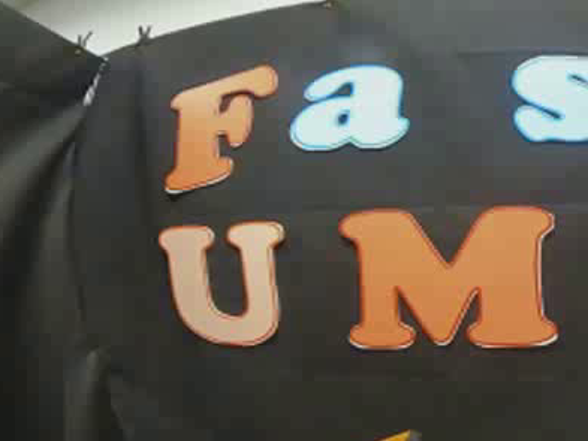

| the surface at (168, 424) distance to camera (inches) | 39.8 |
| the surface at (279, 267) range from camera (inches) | 35.9 |
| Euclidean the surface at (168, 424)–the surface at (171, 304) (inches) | 12.2 |
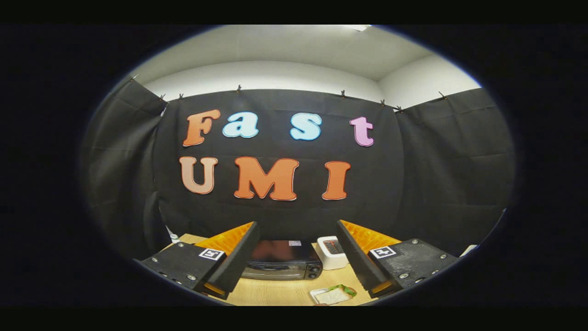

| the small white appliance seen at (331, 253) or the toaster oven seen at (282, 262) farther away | small white appliance |
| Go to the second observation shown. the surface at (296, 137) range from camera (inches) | 33.7 |
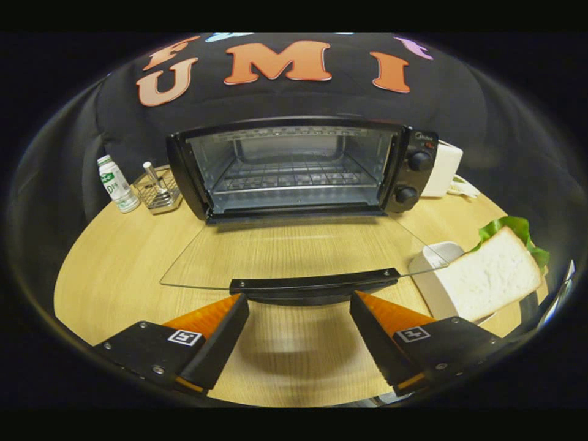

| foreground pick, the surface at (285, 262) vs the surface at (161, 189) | surface at (285, 262) |
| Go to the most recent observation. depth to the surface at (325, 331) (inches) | 7.2 |
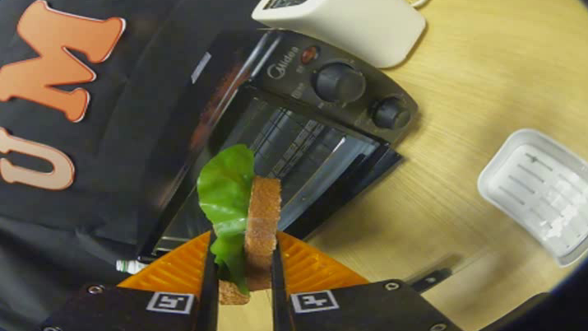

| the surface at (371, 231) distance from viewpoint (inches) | 10.9 |
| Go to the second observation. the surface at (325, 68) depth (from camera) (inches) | 58.6 |
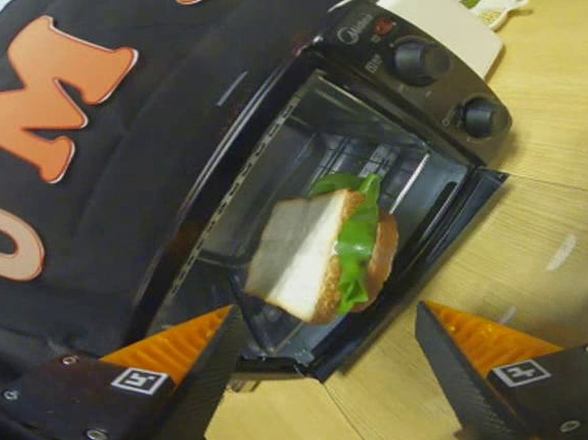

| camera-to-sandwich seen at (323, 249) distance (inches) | 8.5 |
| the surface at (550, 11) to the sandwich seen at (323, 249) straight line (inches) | 15.2 |
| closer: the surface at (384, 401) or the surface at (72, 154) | surface at (384, 401) |
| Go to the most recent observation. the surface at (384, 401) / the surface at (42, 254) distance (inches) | 28.7 |
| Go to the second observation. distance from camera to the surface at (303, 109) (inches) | 34.5 |
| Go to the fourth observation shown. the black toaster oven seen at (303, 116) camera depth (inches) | 8.6 |
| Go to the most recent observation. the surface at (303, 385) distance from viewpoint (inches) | 13.0 |
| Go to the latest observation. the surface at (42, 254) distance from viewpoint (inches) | 23.3 |
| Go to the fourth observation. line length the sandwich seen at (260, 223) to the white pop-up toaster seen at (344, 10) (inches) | 9.7 |
